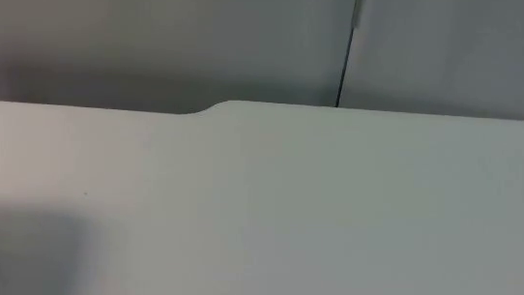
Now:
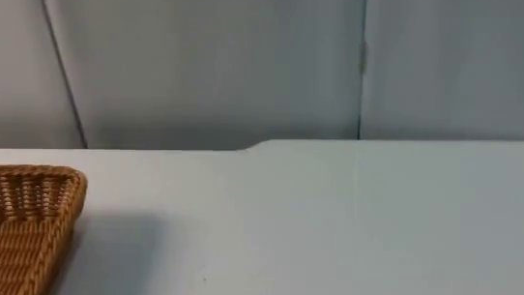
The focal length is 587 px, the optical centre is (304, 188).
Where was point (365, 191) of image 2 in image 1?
[349, 187]
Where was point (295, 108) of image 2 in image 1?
[265, 63]
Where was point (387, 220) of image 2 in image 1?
[374, 233]
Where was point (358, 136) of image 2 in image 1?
[340, 99]
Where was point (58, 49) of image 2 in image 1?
out of view
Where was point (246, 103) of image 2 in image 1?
[202, 54]
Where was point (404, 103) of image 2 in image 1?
[401, 65]
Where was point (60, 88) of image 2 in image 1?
out of view
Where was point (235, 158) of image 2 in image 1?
[188, 129]
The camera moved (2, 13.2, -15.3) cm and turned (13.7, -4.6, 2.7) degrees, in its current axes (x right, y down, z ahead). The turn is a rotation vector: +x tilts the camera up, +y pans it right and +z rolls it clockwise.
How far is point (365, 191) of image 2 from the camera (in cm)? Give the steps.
In image 1: (349, 187)
Lens distortion: small
Corrected for the turn = (349, 187) rotated by (-13.7, 4.6, -2.7) degrees = (402, 327)
Disparity in y = 327 - 191 = 136 px
Pixels from centre = 327 - 188 = 139 px
Depth = (focal length × move down - pixels from centre × move ahead) / disparity = (587 × 13.2 - 139 × (-15.3)) / 136 = (7748.4 - (-2126.7)) / 136 = 9875.1 / 136 = 72.6 cm
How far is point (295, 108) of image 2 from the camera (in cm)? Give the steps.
In image 1: (265, 63)
Lens distortion: small
Corrected for the turn = (265, 63) rotated by (-13.7, 4.6, -2.7) degrees = (310, 206)
Disparity in y = 206 - 108 = 98 px
Pixels from centre = 206 - 188 = 18 px
Depth = (focal length × move down - pixels from centre × move ahead) / disparity = (587 × 13.2 - 18 × (-15.3)) / 98 = (7748.4 - (-275.4)) / 98 = 8023.8 / 98 = 81.9 cm
